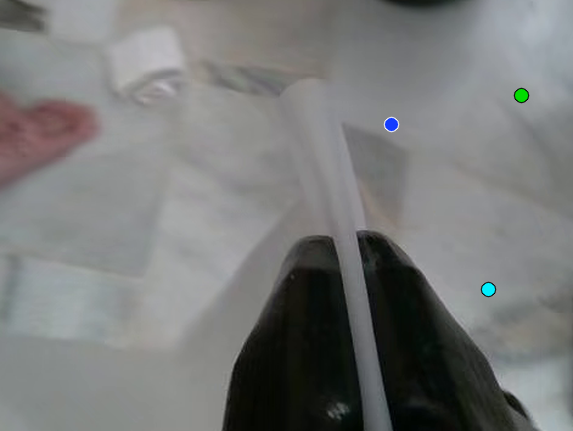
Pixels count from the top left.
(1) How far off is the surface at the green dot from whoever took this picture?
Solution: 0.647 meters.
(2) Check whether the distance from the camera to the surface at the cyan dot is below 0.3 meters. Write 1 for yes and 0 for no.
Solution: 0
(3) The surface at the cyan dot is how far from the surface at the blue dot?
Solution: 0.250 meters.
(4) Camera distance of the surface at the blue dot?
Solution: 0.662 meters.
